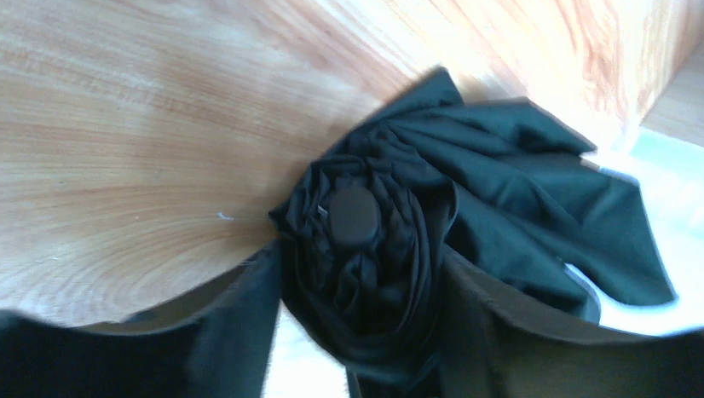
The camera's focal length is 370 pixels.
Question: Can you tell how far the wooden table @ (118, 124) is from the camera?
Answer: ~9.2 cm

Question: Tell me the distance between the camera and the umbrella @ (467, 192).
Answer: ~17.6 cm

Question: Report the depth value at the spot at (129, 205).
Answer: ~10.3 cm

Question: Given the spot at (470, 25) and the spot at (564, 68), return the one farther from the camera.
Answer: the spot at (564, 68)

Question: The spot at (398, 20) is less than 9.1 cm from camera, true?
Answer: no

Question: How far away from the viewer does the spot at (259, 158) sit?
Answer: ~12.4 cm

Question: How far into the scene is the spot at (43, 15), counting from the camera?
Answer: ~7.4 cm

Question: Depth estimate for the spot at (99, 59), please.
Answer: ~8.3 cm

